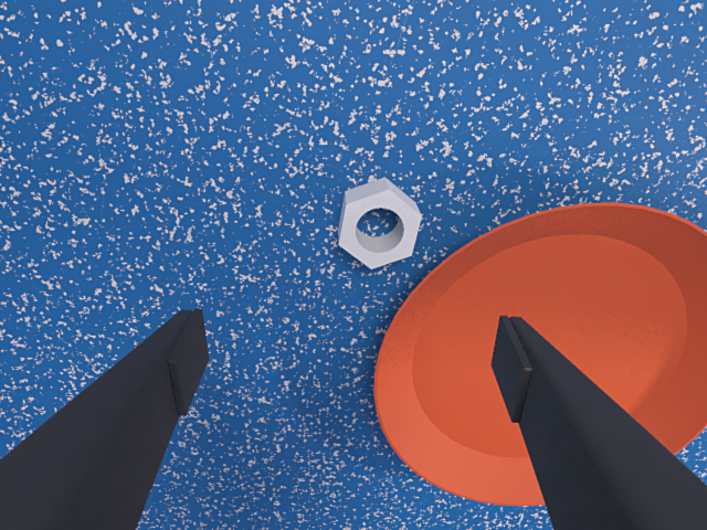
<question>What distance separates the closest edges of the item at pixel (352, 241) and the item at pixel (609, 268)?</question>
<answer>1.1cm</answer>
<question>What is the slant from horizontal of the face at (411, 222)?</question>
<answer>0°</answer>
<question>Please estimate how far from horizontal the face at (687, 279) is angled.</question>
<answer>36°</answer>
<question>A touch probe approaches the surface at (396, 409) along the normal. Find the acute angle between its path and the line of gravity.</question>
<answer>38°</answer>
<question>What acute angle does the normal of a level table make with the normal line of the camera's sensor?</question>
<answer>27°</answer>
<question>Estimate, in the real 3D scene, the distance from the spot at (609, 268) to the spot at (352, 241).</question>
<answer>12.5cm</answer>
